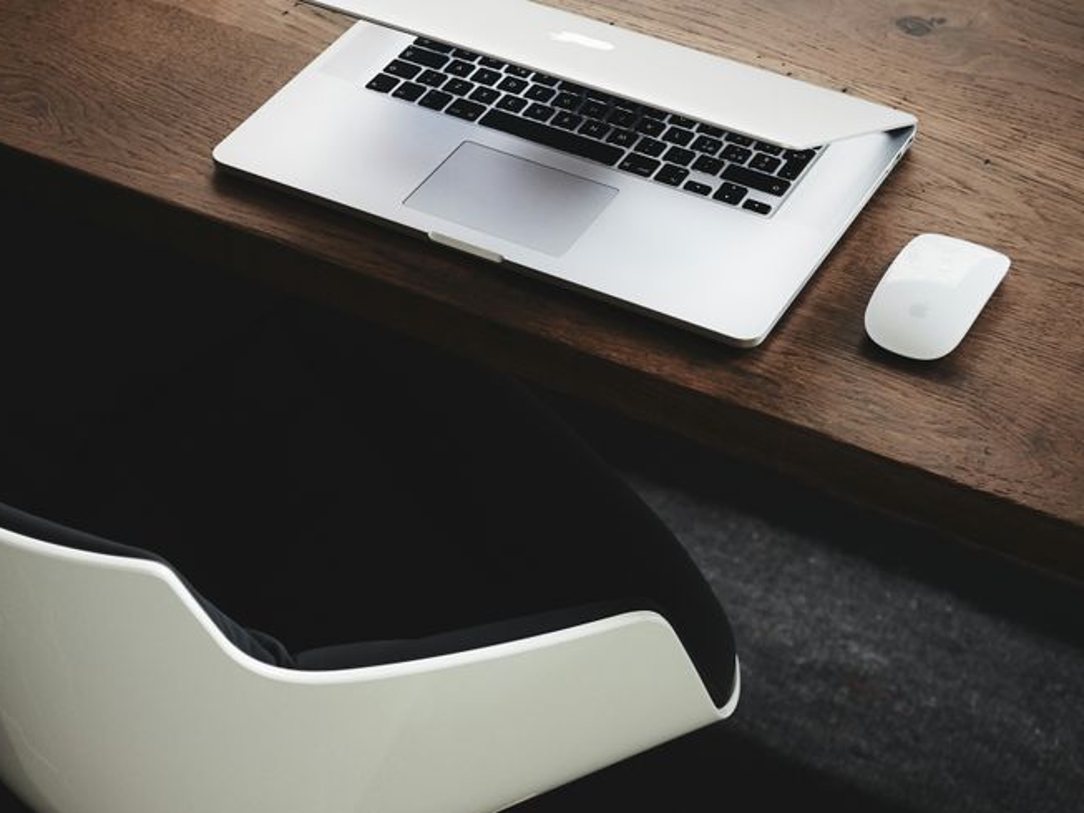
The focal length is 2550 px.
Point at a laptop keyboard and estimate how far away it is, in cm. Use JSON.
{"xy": [596, 126], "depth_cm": 151.4}
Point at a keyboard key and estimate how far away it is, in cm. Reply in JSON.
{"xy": [551, 136], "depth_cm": 150.6}
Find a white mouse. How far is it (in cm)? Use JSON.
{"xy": [932, 296], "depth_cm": 138.5}
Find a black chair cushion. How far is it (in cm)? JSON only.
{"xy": [208, 432], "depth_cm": 161.7}
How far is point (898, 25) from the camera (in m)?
1.632
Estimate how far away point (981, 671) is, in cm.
202.5
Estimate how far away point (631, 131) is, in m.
1.512
